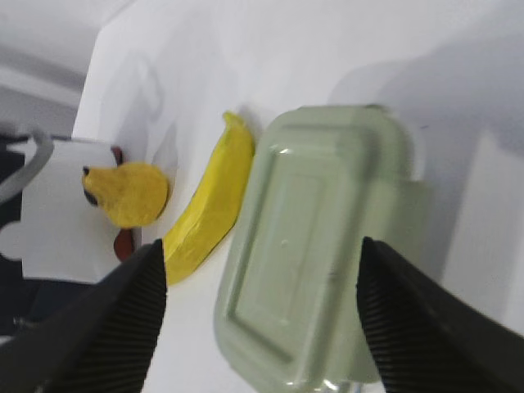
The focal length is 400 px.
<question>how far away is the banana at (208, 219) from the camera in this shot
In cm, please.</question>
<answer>31.8 centimetres</answer>
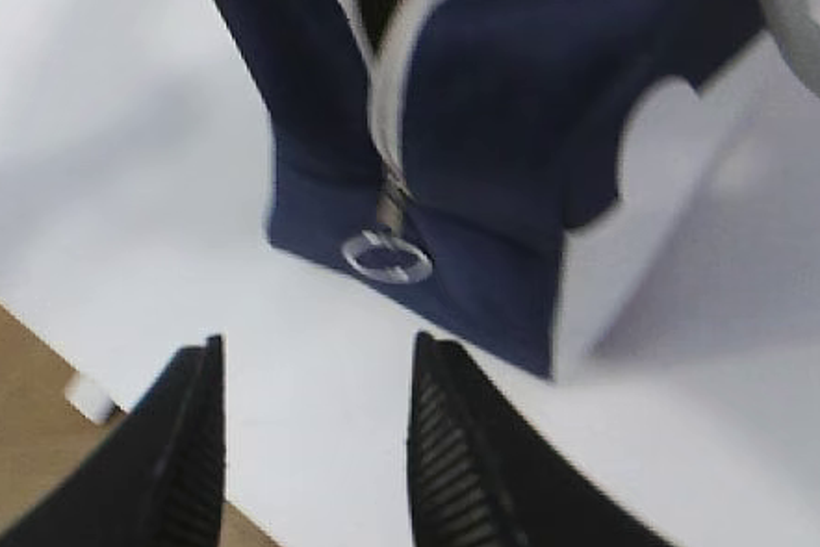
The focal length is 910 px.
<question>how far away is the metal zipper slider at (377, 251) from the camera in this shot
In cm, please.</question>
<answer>33.4 centimetres</answer>
